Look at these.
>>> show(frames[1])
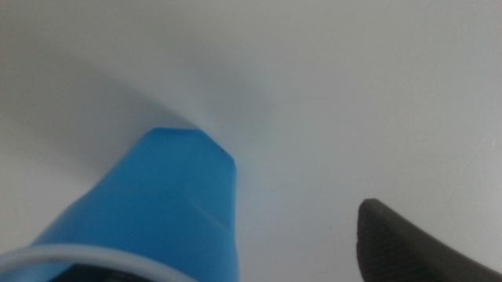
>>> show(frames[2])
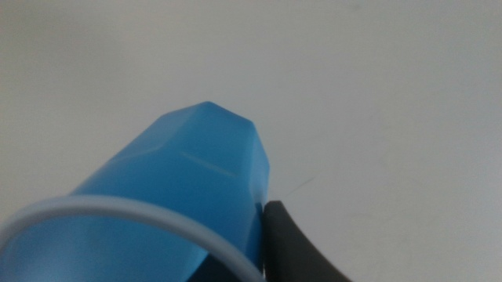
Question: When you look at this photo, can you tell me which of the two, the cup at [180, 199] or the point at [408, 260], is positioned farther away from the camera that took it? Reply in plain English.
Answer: Checking the cup at [180, 199] against the point at [408, 260], the farther from the camera turns out to be the point at [408, 260].

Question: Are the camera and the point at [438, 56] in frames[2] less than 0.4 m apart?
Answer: Yes

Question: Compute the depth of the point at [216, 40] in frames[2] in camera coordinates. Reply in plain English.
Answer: The camera is separated from the point at [216, 40] in frames[2] by 0.198 m.

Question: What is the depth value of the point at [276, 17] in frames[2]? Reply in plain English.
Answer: The distance from the camera to the point at [276, 17] in frames[2] comes out to 0.194 m.

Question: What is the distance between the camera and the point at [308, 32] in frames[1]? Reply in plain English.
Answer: The camera sees the point at [308, 32] in frames[1] at a depth of 0.120 m.

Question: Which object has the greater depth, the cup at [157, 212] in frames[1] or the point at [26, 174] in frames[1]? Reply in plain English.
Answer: Of the cup at [157, 212] in frames[1] and the point at [26, 174] in frames[1], the one sitting further away is the point at [26, 174] in frames[1].

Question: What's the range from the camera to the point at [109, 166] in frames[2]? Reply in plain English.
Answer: Along the camera's viewing axis, the point at [109, 166] in frames[2] is 0.188 m out.

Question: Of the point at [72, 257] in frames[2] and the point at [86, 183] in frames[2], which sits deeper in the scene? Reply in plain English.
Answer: Comparing the point at [72, 257] in frames[2] with the point at [86, 183] in frames[2], the object at greater depth is the point at [86, 183] in frames[2].

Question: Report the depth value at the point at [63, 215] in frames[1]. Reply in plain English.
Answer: The point at [63, 215] in frames[1] has a depth from the camera of 0.156 m.

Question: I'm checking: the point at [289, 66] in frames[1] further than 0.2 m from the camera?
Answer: No

